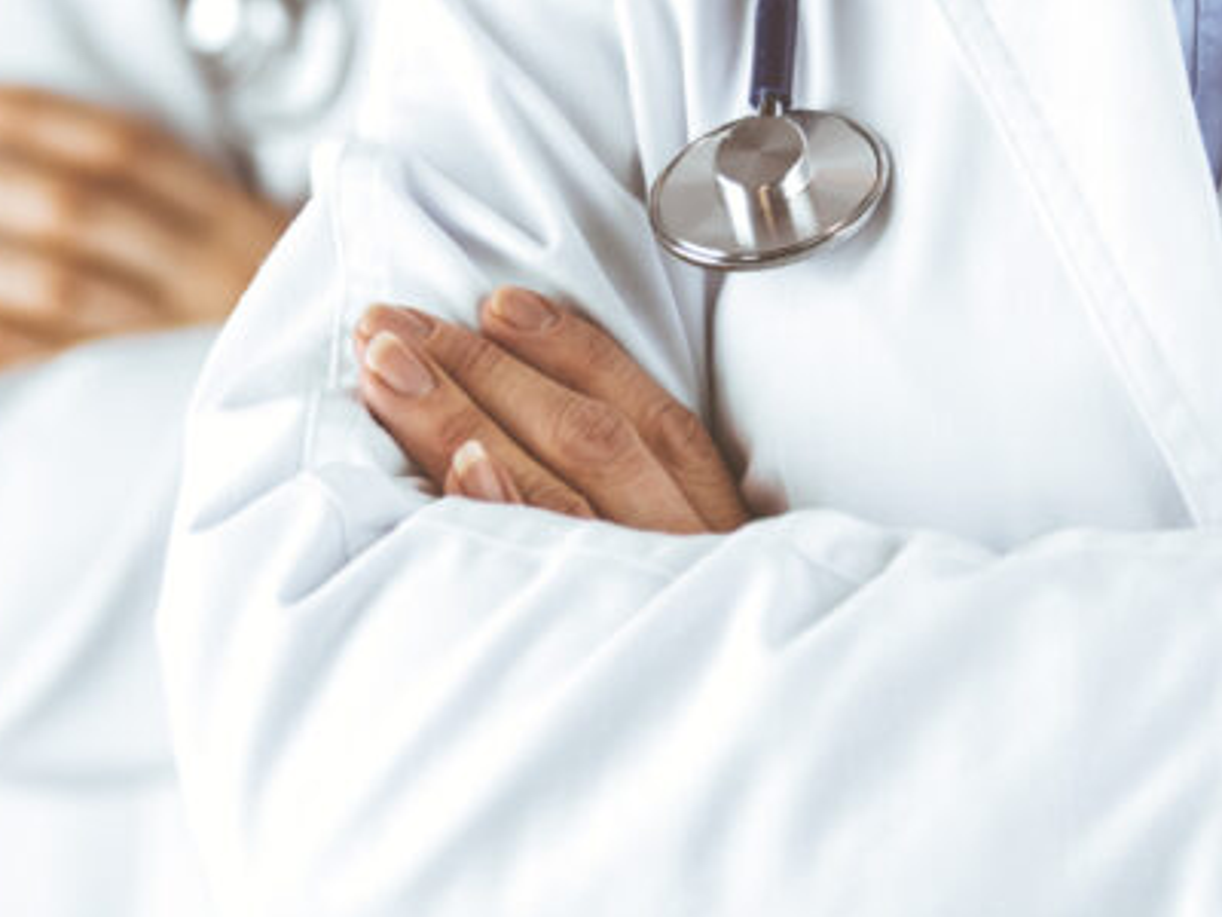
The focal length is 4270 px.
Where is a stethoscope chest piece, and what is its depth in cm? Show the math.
Pixel: (771, 191)
Endpoints: (655, 221), (890, 157)
Size in the image = sqrt((890 - 655)^2 + (221 - 157)^2) = 244 px
Real size: about 4.7 cm
Depth = focal length * real size / size in the image = 4270 * 4.7 / 244 = 82.2 cm
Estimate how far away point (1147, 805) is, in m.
0.73
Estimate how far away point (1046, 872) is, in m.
0.73
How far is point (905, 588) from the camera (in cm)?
75.8
